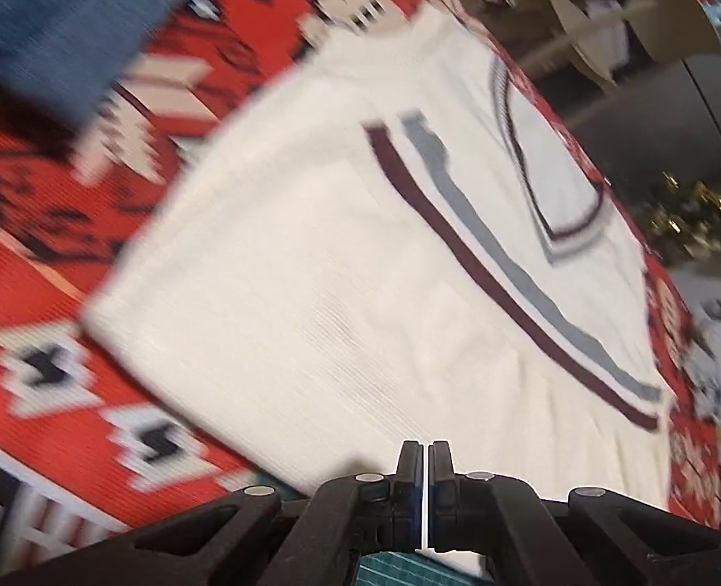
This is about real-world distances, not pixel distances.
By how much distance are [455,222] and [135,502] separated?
20.4cm

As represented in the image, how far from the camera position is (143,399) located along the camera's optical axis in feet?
0.481

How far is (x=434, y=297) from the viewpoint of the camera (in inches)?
9.24

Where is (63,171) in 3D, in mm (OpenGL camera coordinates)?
(-103, 43, -149)

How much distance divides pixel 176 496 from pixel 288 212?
11.2 centimetres

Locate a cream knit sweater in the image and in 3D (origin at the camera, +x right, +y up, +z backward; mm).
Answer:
(364, 271), at (2, 9, -212)

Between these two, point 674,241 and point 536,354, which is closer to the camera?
point 536,354

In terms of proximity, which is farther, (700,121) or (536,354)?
(700,121)

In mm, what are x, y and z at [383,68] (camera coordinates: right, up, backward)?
(10, 131, -275)

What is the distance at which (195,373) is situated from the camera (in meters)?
0.153

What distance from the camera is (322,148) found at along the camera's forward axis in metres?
0.218

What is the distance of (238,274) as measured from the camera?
0.174 metres

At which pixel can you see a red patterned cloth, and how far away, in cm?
[24, 284], 13.1 cm

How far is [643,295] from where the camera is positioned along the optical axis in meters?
0.445

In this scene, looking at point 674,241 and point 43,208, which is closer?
point 43,208

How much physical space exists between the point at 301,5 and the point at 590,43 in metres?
1.186

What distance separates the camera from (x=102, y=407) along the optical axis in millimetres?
137

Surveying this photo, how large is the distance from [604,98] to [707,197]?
579 millimetres

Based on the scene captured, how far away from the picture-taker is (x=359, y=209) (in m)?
0.222
